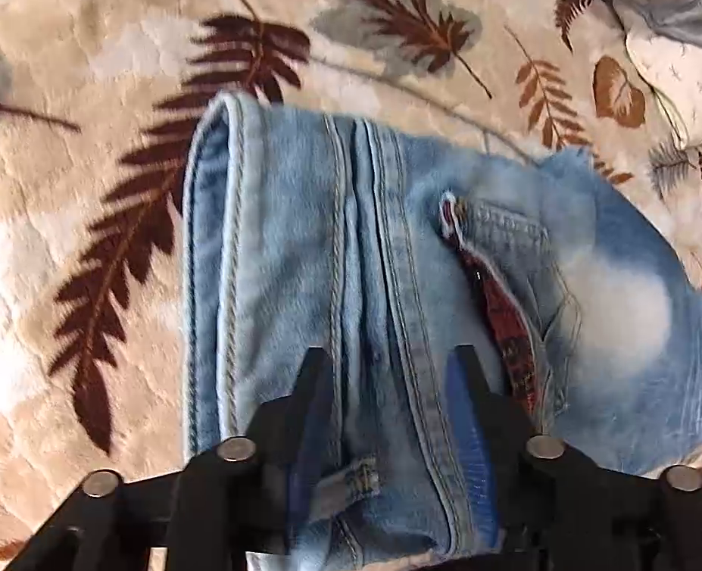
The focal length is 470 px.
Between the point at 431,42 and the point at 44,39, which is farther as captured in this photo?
the point at 431,42

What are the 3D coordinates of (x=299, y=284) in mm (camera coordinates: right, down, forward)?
(-16, 0, 150)

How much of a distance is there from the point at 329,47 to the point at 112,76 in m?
0.132

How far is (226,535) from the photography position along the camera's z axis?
0.205ft

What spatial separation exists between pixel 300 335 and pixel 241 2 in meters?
0.198

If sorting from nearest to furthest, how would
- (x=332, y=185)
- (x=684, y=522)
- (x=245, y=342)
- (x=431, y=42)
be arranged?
(x=684, y=522) → (x=245, y=342) → (x=332, y=185) → (x=431, y=42)

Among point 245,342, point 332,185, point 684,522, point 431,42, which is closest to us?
point 684,522

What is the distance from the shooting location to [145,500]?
0.076 metres

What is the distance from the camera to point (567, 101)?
0.398 m

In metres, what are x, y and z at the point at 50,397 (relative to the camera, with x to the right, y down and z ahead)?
(-0.114, 0.045, 0.149)

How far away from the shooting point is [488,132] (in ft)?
1.024

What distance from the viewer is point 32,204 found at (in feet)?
0.511

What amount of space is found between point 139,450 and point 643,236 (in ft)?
1.204

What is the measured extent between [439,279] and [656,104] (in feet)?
1.925

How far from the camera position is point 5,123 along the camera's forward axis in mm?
151

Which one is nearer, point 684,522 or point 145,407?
point 684,522

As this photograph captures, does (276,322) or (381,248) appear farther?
(381,248)

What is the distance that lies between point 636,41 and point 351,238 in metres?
0.650

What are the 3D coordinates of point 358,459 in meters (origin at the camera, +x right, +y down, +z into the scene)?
(0.002, 0.059, 0.151)

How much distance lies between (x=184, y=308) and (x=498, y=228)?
0.478ft

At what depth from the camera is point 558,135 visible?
37.2 cm

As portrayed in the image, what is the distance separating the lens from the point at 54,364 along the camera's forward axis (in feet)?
0.496

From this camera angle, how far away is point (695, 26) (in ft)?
1.530
